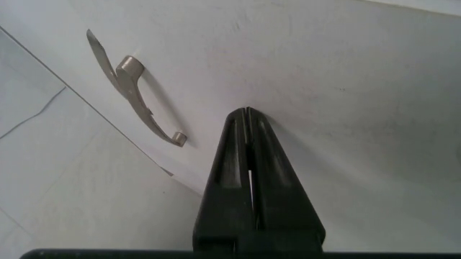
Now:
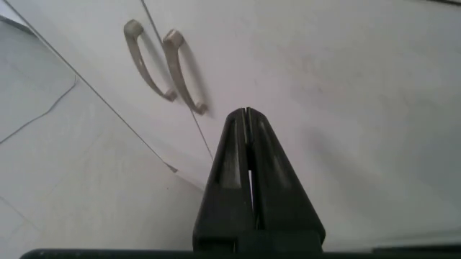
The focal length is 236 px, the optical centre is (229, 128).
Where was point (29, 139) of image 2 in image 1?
[21, 139]
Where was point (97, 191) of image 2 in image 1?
[91, 194]
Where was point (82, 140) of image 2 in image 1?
[76, 140]
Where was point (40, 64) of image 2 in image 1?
[32, 60]
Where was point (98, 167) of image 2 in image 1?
[92, 169]
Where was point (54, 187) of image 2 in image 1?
[47, 189]
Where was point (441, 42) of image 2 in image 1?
out of view
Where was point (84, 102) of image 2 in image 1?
[78, 100]
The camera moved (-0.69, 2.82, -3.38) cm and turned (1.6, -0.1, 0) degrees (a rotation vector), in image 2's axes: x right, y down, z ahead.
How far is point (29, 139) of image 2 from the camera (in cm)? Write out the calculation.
Match in image 1: (21, 139)
Lens distortion: small
Without the rotation = (21, 139) rotated by (-1.6, 0.1, 0) degrees = (21, 146)
Parallax in x = 21 - 29 = -8 px, too small to triangulate
Depth by eye ≈ 113.1 cm
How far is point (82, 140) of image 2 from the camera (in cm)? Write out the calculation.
Match in image 1: (76, 140)
Lens distortion: small
Without the rotation = (76, 140) rotated by (-1.6, 0.1, 0) degrees = (76, 147)
Parallax in y = 147 - 140 = 7 px, too small to triangulate
Depth by eye ≈ 108.1 cm
